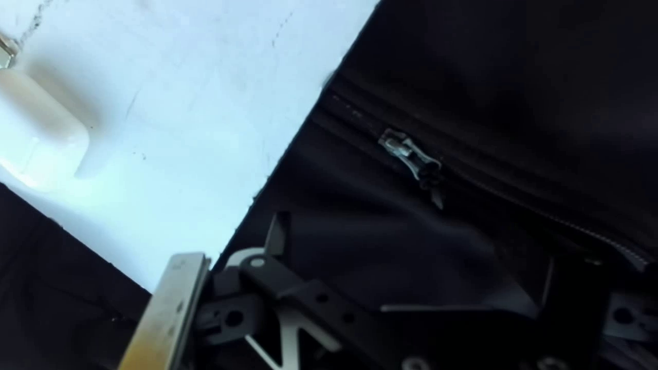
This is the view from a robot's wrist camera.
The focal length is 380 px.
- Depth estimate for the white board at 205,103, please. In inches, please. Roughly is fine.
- 7in
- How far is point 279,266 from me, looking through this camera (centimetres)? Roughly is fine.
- 11cm
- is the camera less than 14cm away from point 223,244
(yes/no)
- No
